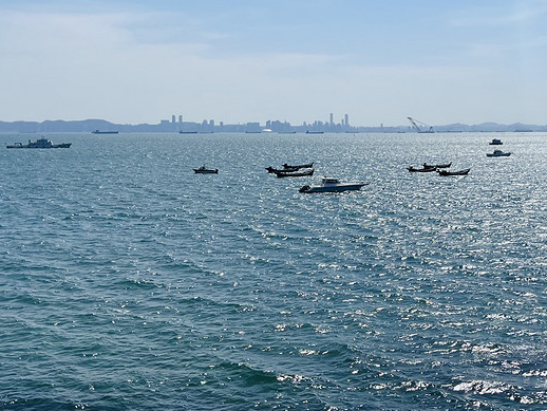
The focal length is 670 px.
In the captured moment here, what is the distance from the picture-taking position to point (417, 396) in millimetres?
30017

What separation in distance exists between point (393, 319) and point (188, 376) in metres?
14.4

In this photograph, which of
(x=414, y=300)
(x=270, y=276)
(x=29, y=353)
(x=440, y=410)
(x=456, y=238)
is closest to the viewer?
(x=440, y=410)

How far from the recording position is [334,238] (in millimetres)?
73117

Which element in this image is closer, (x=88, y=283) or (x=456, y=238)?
(x=88, y=283)

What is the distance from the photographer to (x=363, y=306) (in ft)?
147

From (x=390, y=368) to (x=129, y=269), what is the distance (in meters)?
30.5

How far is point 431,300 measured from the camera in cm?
4566

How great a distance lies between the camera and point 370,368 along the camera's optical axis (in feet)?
111

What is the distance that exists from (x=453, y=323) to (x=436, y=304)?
14.4 ft

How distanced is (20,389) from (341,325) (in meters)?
18.1

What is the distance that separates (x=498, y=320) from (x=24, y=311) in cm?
3081

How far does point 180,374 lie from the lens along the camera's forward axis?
111 feet

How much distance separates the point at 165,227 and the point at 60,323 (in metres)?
38.7

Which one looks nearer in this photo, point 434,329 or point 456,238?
point 434,329

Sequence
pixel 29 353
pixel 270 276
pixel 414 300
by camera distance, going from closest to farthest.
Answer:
pixel 29 353 < pixel 414 300 < pixel 270 276

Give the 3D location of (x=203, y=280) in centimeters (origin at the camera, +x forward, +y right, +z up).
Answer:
(5370, -547, -603)

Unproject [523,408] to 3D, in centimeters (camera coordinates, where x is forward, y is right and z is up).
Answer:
(2841, 1099, -893)

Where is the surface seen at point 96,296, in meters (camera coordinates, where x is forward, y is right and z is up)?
(49.32, -12.63, -6.61)

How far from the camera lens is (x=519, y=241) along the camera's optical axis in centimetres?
6842

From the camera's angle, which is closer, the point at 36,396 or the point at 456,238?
the point at 36,396

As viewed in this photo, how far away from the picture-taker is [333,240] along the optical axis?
236 ft

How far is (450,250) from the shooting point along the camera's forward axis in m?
63.9
